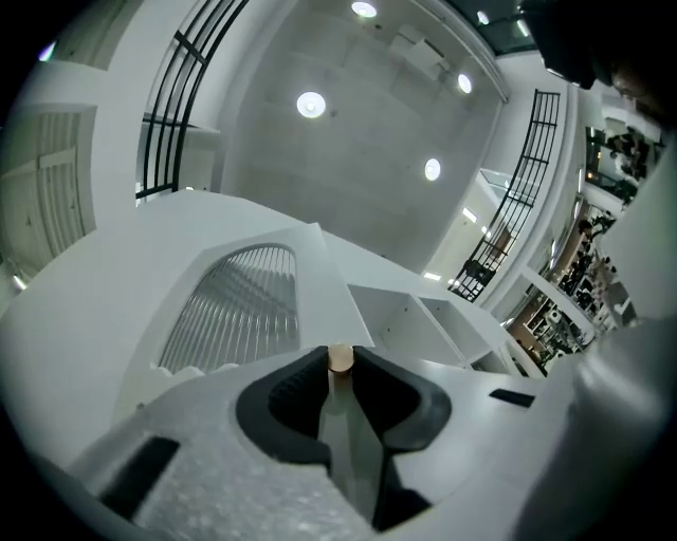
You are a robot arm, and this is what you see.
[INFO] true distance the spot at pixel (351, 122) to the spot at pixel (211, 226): 14 feet.
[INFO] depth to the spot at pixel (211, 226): 3 feet.
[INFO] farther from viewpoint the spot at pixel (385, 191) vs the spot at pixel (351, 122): The spot at pixel (385, 191).
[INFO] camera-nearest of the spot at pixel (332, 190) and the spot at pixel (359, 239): The spot at pixel (332, 190).
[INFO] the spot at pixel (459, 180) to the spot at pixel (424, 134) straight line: 6 feet.
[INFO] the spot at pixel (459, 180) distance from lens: 13 feet.
